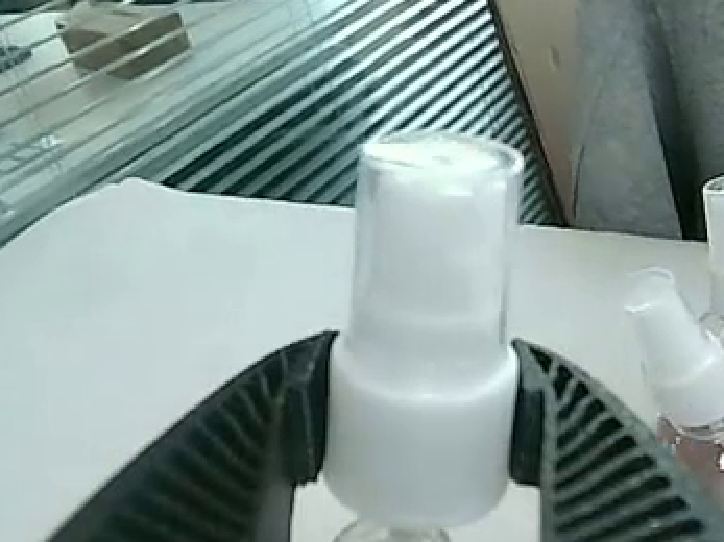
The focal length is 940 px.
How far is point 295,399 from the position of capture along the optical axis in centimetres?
12.2

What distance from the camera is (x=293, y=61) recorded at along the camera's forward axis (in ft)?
3.586

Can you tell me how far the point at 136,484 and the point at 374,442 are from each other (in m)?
0.034

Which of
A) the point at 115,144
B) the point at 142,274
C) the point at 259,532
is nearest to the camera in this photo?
the point at 259,532

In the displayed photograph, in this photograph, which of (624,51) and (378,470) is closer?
(378,470)

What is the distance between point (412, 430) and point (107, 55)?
85.8 cm

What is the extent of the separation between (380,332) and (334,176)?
1052mm

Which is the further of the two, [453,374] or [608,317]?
[608,317]

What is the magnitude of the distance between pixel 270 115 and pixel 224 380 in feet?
1.901

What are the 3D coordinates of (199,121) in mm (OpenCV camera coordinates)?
(-171, -158, 1003)

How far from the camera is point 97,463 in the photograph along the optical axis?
20.29 inches

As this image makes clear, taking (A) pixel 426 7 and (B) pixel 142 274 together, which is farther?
(A) pixel 426 7

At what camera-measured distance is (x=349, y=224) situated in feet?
2.189

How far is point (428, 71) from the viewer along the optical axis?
4.182 ft

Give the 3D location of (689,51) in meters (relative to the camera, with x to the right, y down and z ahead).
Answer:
(0.181, -0.122, 0.502)

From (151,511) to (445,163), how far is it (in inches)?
2.12

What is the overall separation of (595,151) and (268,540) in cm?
50.4

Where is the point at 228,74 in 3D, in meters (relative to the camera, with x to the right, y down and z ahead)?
(-0.145, -0.215, 1.026)

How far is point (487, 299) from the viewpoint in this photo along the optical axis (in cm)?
12.1

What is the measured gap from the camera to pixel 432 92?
1289mm

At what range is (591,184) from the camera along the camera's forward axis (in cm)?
58.3

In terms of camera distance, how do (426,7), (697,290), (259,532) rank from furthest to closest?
(426,7)
(697,290)
(259,532)

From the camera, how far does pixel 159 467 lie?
103 millimetres
